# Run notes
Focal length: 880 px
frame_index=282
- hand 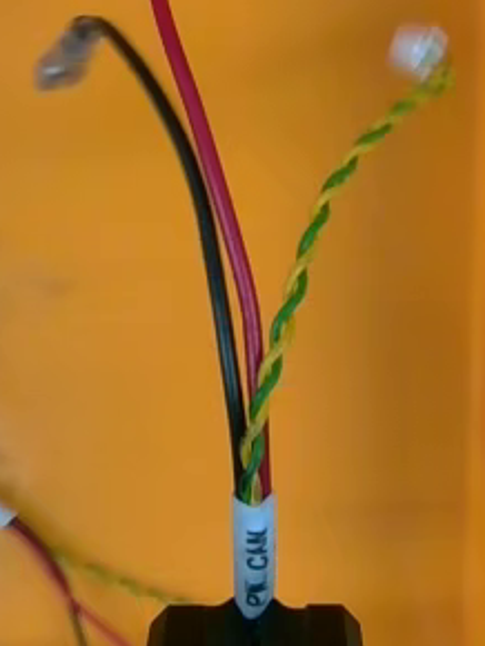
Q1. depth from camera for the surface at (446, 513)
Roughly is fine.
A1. around 26 centimetres

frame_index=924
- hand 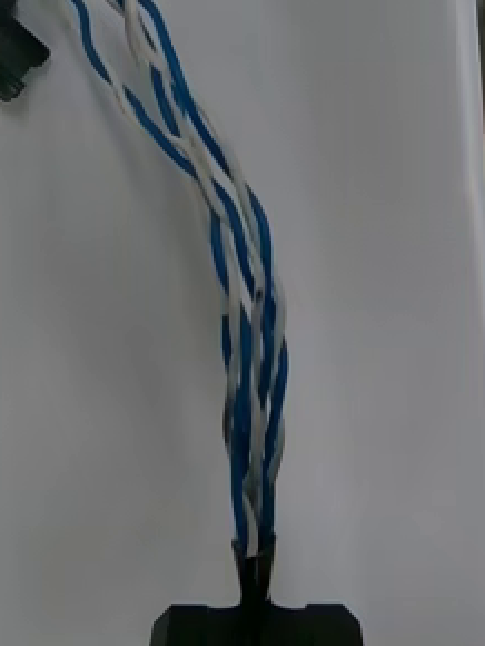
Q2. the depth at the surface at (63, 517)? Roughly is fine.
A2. around 14 centimetres

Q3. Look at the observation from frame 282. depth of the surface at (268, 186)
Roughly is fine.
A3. around 21 centimetres

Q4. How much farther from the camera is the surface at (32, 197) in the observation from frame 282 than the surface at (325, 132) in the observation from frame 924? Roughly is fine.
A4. 9 centimetres

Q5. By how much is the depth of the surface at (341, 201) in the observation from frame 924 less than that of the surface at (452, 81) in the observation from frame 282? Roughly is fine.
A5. 7 centimetres

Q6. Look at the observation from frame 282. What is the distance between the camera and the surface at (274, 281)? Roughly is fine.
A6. around 22 centimetres

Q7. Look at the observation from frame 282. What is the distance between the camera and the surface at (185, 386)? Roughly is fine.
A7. around 23 centimetres

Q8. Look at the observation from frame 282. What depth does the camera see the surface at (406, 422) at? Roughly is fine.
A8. around 24 centimetres

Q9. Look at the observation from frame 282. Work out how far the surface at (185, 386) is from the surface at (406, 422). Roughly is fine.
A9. around 6 centimetres

